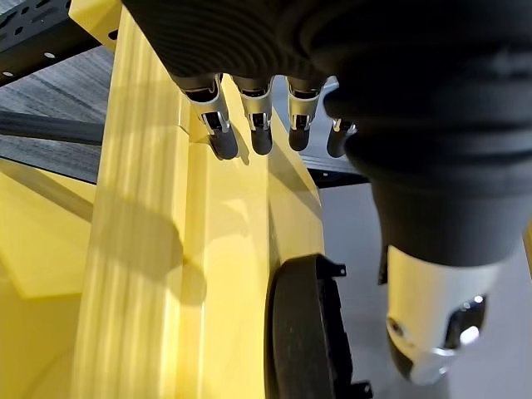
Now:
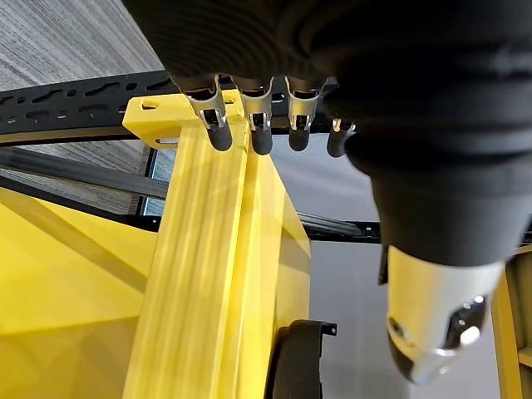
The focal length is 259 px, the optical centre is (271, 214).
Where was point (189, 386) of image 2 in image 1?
[150, 238]
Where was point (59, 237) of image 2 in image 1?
[65, 205]
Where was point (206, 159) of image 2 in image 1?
hidden
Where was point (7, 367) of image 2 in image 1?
[31, 331]
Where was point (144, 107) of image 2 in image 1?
out of view
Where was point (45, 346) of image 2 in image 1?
[67, 310]
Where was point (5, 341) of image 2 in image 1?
[25, 305]
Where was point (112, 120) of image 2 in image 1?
[61, 18]
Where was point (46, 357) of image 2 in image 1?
[70, 321]
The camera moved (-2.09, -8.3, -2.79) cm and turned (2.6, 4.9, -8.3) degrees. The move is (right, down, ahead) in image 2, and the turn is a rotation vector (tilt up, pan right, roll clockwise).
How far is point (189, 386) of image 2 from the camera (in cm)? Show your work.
Same point in image 1: (150, 238)
Lens distortion: small
Without the rotation = (150, 238) rotated by (-2.6, -4.9, 8.3) degrees = (118, 231)
Disparity in y = 231 - 386 = -155 px
Pixels from centre = 231 - 214 = 17 px
Depth = (focal length × move down - pixels from centre × move ahead) / disparity = (259 × (-8.3) - 17 × (-2.79)) / (-155) = (-2149.7 - (-47.43)) / (-155) = -2102.27 / (-155) = 13.6 cm
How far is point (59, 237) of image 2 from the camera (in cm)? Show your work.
Same point in image 1: (65, 205)
Lens distortion: small
Without the rotation = (65, 205) rotated by (-2.6, -4.9, 8.3) degrees = (30, 183)
Disparity in y = 183 - 237 = -54 px
Pixels from centre = 183 - 214 = -31 px
Depth = (focal length × move down - pixels from centre × move ahead) / disparity = (259 × (-8.3) - (-31) × (-2.79)) / (-54) = (-2149.7 - 86.49) / (-54) = -2236.19 / (-54) = 41.4 cm
